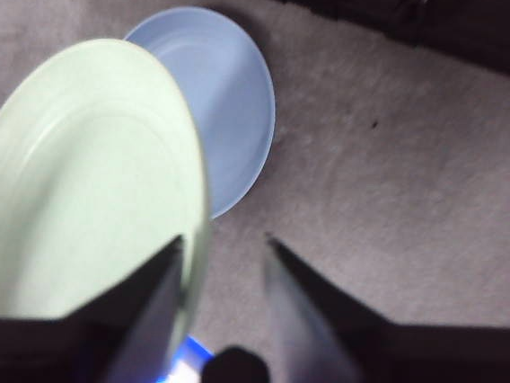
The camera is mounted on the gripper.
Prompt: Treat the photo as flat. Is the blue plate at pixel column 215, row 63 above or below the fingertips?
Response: above

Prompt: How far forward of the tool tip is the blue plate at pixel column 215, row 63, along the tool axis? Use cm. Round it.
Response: ~28 centimetres

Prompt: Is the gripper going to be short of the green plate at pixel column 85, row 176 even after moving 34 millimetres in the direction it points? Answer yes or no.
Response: yes

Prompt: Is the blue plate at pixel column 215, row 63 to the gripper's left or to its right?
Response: left

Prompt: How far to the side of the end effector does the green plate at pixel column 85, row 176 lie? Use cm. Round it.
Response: 7 centimetres left

